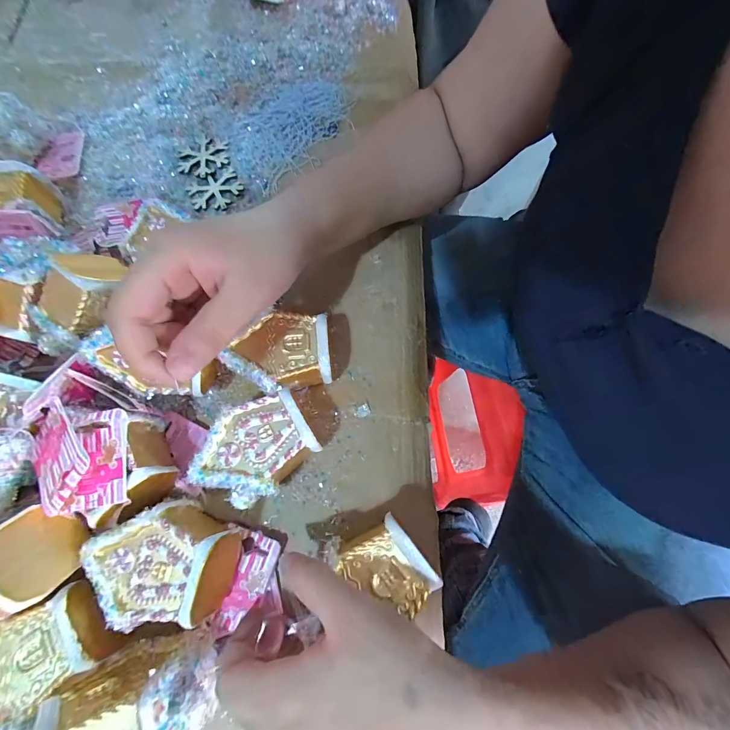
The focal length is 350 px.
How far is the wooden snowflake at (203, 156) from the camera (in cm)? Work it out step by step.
Edges: (178, 172), (227, 145)
Physical size ≈ 5.8 cm
Apparent size = √((227 − 178)² + (172 − 145)²) = 56 px
Distance from the camera = focal length × physical size ÷ apparent size = 350 × 5.8 ÷ 56 = 36.2 cm
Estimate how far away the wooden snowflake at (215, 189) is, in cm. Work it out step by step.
Edges: (191, 204), (242, 183)
Physical size ≈ 5.6 cm
Apparent size = √((242 − 191)² + (204 − 183)²) = 55 px
Distance from the camera = focal length × physical size ÷ apparent size = 350 × 5.6 ÷ 55 = 35.6 cm
